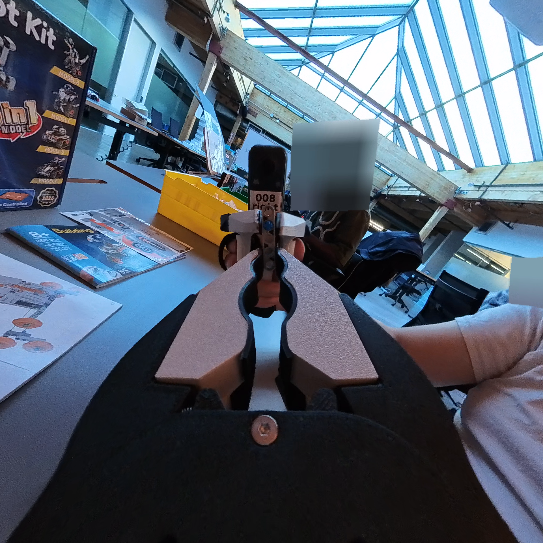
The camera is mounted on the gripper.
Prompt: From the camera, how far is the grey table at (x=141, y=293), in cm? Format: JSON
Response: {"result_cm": 28.2}

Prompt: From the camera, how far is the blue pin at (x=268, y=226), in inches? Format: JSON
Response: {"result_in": 5.3}

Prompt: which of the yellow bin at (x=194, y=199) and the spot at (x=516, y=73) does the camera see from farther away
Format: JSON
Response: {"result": "spot at (x=516, y=73)"}

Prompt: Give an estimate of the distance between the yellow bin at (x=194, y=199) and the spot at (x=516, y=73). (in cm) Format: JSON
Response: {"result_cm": 661.3}

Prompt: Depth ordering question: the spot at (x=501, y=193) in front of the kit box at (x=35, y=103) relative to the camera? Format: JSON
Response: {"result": false}

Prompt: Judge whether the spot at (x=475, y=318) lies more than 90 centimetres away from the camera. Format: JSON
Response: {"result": false}

